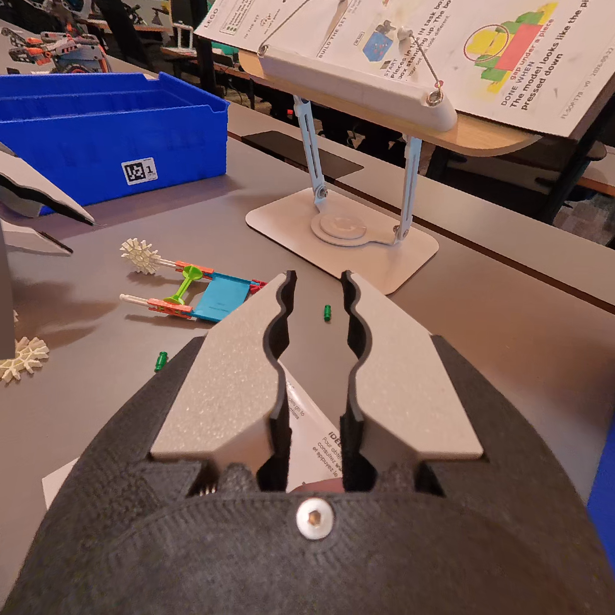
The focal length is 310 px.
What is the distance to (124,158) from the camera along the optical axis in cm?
40.3

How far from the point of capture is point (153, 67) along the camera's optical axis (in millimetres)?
2243

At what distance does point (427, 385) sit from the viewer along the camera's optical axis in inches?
3.02

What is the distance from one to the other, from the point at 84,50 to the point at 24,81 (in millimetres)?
291

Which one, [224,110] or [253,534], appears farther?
[224,110]

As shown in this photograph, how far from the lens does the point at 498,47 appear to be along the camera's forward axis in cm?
22.0

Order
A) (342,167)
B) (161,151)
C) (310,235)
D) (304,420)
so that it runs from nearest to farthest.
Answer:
(304,420) < (310,235) < (161,151) < (342,167)

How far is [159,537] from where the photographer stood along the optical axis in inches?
1.91

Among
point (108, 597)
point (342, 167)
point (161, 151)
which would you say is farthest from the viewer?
point (342, 167)

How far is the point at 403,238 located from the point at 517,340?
0.171m

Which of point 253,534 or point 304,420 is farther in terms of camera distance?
point 304,420

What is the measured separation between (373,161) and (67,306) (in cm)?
56.5

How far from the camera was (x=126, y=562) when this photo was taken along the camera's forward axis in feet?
0.152

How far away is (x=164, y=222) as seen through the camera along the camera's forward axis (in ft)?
1.307

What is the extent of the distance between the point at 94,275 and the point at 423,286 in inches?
13.50

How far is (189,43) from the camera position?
2671mm

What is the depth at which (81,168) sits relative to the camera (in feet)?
1.242

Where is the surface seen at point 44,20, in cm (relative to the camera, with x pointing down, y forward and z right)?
(-251.6, 280.3, -228.1)

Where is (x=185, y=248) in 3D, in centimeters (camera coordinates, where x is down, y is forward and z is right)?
(-6.9, 36.4, -13.8)

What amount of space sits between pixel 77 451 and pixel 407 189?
34.5cm

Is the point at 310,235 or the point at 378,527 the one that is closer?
the point at 378,527

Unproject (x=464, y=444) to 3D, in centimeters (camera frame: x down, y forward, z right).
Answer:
(2.8, 6.3, 3.3)

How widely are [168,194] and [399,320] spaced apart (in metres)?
0.449
